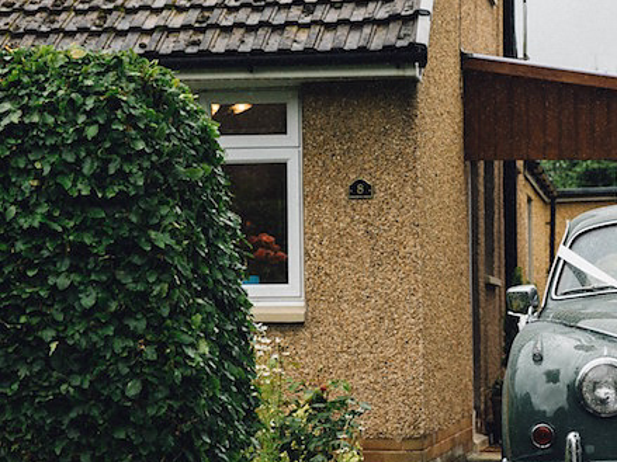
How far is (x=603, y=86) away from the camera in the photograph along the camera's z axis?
1306 cm

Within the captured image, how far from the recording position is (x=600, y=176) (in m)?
53.9

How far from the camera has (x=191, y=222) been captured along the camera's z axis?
6.10 metres

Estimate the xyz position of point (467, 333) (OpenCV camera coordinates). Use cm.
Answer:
(140, 90, 1380)

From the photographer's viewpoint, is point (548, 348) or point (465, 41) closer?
point (548, 348)

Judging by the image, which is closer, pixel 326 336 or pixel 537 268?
pixel 326 336

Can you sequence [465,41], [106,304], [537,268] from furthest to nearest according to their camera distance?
[537,268], [465,41], [106,304]

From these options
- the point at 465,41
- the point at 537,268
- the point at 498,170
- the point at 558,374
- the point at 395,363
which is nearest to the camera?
the point at 558,374

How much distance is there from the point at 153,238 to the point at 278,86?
5.56 meters

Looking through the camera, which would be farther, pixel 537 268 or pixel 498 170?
pixel 537 268

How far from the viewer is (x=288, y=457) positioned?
28.0 ft

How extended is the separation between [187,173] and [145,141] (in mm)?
216

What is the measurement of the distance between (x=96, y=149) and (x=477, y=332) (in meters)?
9.50

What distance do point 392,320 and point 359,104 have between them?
1.55 metres

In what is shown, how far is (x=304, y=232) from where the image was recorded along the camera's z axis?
11.2 metres

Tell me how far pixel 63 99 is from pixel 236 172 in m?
5.61

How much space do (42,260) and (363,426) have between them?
17.6ft

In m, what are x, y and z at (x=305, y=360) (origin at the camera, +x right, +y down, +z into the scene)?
(-0.02, 0.91, 11.17)

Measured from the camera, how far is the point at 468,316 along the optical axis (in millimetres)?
14041

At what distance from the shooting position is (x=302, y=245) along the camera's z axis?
36.9ft

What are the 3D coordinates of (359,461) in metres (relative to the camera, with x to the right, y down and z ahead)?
(0.29, 1.31, 8.96)

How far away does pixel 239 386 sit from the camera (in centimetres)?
646

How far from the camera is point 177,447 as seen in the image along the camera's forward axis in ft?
19.5
